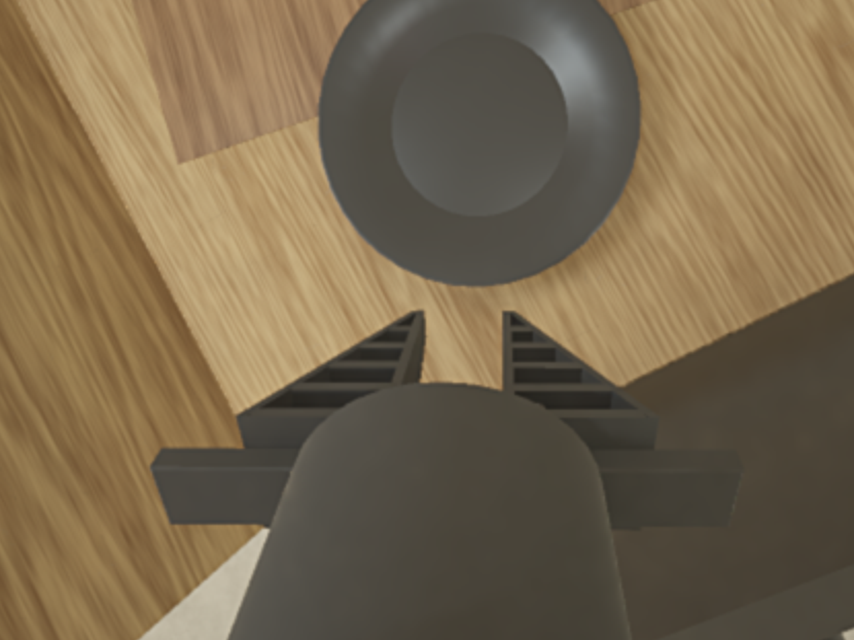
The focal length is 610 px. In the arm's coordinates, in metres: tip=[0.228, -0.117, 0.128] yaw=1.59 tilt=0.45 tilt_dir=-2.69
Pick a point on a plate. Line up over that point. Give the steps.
Plate: at (478, 118)
Spot straight below the gripper: (541, 267)
Error right in the image ≈ -0.041 m
Error up in the image ≈ 0.090 m
Image right, in the arm's axes = (cos(yaw), sin(yaw)) = (cos(1.59), sin(1.59)) = (-0.019, 1.000)
Image up, in the arm's axes = (-sin(yaw), cos(yaw)) = (-1.000, -0.019)
Move = error right × image right + error up × image up = -0.041 × (-0.019, 1.000) + 0.090 × (-1.000, -0.019) = (-0.089, -0.043) m
New position = tip + move = (0.228, -0.117) + (-0.089, -0.043) = (0.139, -0.160) m
Length of the move = √((-0.089)² + (-0.043)²) = 0.099 m
Lined up before moving (within 0.02 m)? 0.099 ≥ 0.02, so no
